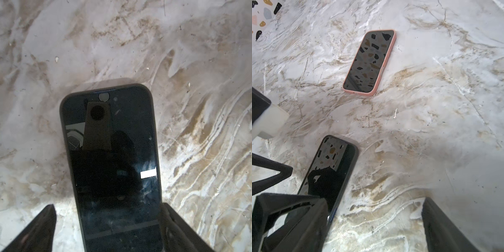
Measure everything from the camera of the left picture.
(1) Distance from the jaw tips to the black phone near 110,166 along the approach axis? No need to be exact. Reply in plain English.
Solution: Close to 3 centimeters.
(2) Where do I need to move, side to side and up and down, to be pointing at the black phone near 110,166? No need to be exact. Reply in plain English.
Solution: Translate 0 centimeters to the right and 1 centimeter up.
